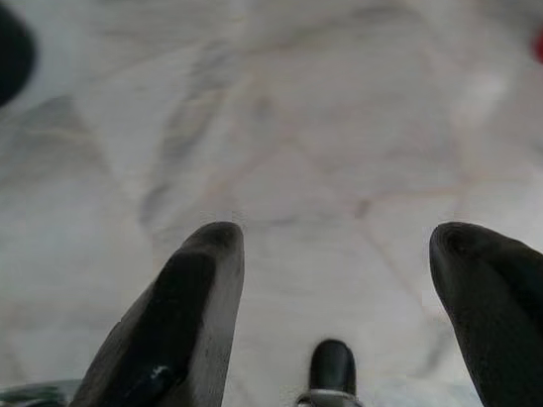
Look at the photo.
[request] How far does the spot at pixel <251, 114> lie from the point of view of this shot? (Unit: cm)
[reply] Roughly 78.3 cm from the viewpoint.
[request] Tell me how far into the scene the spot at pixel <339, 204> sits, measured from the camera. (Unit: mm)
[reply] It's 699 mm away.
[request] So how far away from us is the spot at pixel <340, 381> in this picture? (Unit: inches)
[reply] Depth: 23.1 in.
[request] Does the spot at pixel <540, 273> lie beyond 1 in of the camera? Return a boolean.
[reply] True
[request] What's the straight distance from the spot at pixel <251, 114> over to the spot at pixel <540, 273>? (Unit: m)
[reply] My estimate is 0.746 m.
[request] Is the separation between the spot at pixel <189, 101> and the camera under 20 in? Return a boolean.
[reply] False
